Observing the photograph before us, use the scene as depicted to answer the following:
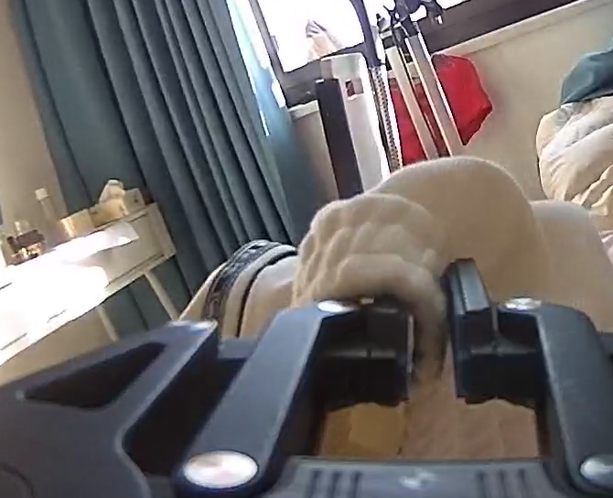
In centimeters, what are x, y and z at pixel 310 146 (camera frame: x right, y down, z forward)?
(1.1, -29.1, 191.7)

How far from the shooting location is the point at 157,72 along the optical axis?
1.956 metres

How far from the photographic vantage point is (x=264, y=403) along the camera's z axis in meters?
0.075

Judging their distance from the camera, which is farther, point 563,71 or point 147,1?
point 147,1

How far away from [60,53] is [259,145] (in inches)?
30.96

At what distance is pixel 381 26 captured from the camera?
1.435 m

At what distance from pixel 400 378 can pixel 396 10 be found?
133.9 cm

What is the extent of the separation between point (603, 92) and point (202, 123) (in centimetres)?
111.1

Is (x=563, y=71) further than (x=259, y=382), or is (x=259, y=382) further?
(x=563, y=71)

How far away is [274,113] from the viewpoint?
6.105 ft

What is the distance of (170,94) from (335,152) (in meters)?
1.049

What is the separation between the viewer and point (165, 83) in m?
1.963

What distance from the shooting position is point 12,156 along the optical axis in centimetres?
203.6

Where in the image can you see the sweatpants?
(374,251)

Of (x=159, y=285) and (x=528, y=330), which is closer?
(x=528, y=330)

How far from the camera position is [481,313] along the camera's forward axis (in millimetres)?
102

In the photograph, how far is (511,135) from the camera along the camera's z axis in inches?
64.82

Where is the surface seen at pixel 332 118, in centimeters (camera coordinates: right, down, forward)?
(4.0, -20.5, 105.8)
